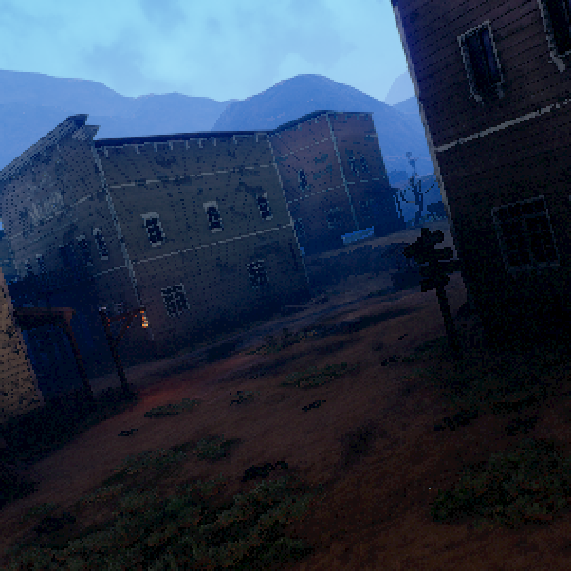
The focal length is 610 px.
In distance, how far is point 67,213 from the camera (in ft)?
114

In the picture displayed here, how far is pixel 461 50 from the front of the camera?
13.1m

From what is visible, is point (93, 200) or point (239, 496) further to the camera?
point (93, 200)

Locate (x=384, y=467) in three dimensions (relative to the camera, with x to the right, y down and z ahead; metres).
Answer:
(1.59, 2.89, 9.54)

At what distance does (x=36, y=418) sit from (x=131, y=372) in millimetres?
9548

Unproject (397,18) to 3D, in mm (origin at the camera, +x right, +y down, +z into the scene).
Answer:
(2708, -6383, 14299)

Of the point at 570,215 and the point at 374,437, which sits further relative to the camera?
the point at 570,215

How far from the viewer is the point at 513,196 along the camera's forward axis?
13020 millimetres

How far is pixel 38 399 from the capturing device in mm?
19834

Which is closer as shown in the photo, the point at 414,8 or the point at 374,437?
the point at 374,437

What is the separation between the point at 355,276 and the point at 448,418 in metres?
32.7

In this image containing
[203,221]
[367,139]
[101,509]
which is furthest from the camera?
[367,139]

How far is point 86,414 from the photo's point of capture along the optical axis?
2125 centimetres

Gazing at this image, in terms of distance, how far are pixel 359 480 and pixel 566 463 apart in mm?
3138

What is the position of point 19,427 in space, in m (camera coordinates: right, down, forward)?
(-8.03, 4.35, 19.22)

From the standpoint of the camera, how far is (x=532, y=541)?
20.7 feet

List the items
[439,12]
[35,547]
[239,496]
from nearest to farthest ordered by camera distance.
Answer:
1. [239,496]
2. [35,547]
3. [439,12]

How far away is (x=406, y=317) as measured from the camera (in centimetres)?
2218

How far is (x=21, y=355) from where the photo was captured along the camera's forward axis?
19.7 meters

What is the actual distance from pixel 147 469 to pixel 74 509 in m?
1.67

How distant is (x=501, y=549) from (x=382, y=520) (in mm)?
1880

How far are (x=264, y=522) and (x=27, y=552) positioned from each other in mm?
4402

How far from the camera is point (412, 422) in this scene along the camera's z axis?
433 inches
